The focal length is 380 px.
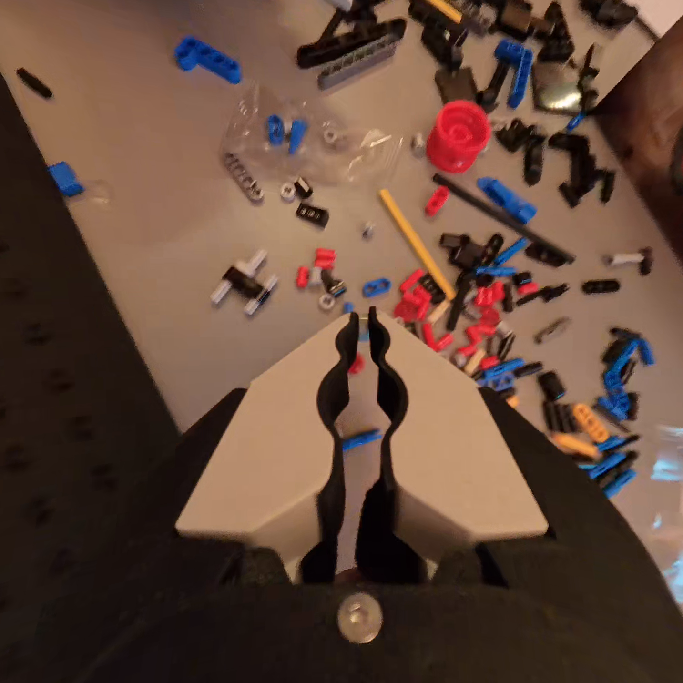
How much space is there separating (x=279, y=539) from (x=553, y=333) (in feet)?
0.630

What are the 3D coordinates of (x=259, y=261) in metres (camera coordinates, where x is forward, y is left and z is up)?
(0.195, 0.040, 0.039)

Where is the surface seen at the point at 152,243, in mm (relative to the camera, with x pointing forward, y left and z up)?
(196, 93, 48)

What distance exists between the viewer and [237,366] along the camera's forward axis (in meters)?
0.188

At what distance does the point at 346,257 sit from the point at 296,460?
148mm

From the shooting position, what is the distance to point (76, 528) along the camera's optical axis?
15.0 cm

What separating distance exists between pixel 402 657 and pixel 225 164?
0.726ft

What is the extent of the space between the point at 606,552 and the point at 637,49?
35.3cm

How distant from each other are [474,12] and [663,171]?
15.2 centimetres

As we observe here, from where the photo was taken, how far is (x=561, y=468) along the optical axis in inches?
2.82

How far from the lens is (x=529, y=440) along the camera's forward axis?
0.255 ft

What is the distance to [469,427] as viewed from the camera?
8.1cm

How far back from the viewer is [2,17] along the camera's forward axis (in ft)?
0.690

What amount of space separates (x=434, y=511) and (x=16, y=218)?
205 mm

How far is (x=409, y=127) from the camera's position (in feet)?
0.745

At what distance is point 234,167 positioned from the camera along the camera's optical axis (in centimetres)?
20.5

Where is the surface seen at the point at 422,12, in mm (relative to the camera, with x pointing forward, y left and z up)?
(237, -50, 200)

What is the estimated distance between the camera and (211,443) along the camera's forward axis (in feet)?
0.262
